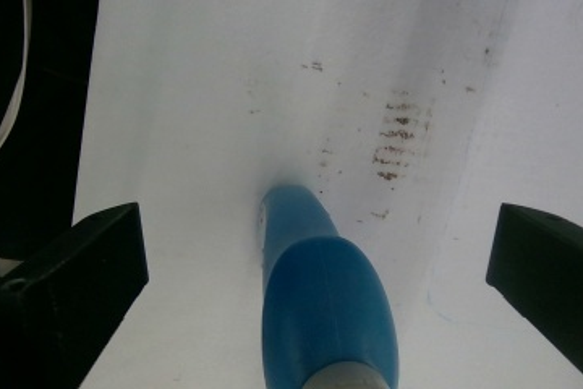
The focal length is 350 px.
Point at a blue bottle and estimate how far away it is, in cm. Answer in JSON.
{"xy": [329, 344], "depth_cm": 11.8}
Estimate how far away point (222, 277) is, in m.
0.29
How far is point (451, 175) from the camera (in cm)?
29.3
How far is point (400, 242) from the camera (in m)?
0.30
